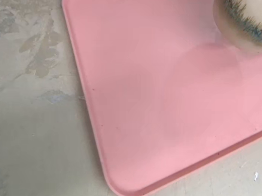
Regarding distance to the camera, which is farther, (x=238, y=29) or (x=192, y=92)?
(x=192, y=92)

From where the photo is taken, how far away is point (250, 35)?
225mm

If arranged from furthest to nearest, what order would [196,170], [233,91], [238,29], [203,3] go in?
[203,3], [233,91], [196,170], [238,29]

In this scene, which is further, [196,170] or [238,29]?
[196,170]

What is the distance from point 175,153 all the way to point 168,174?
23 millimetres

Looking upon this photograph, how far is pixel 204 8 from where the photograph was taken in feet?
1.168

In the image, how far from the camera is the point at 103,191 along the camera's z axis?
30.4 cm

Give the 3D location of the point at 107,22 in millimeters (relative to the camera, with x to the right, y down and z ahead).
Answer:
(-30, -97, 349)

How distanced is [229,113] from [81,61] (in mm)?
198

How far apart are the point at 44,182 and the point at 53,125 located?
0.054 metres

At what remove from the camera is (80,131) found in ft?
1.047

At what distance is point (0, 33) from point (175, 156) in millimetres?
252

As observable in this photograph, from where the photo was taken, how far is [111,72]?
33.2 centimetres

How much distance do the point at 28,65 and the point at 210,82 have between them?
0.733ft

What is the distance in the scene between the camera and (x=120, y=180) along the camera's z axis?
0.303 meters

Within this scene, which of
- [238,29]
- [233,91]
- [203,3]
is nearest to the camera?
[238,29]

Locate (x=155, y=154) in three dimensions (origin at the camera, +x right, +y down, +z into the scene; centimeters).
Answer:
(3.1, 6.0, 30.9)

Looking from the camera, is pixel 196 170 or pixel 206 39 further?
pixel 206 39

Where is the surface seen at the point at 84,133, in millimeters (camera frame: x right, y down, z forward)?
(-47, 35, 319)

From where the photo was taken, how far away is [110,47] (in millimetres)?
340

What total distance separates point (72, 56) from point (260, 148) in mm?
264

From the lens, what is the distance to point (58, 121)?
12.71 inches

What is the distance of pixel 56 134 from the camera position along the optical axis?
319mm
